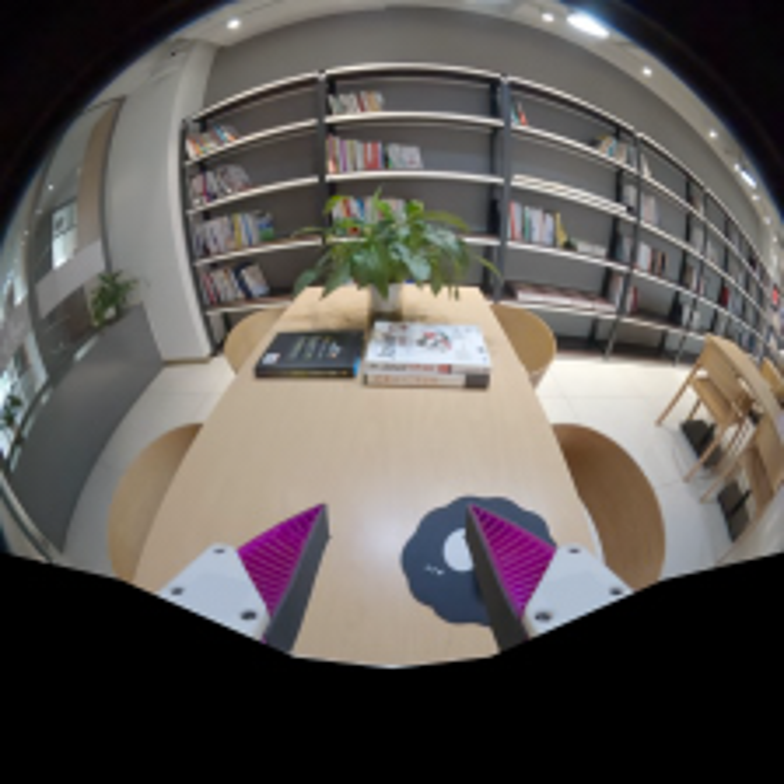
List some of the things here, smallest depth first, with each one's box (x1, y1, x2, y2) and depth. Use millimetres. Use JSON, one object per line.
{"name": "dark blue scalloped mat", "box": [402, 497, 556, 626], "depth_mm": 314}
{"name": "white round object", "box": [444, 528, 472, 570], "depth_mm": 357}
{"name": "wooden chair", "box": [553, 424, 665, 592], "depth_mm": 480}
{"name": "white book", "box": [364, 371, 490, 388], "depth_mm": 644}
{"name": "white book", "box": [364, 322, 490, 374], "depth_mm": 686}
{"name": "black book", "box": [256, 329, 364, 378], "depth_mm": 711}
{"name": "green potted plant", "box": [294, 189, 497, 318], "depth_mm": 725}
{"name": "wooden chair", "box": [224, 308, 284, 371], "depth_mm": 948}
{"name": "wooden chair", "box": [490, 304, 556, 385], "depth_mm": 987}

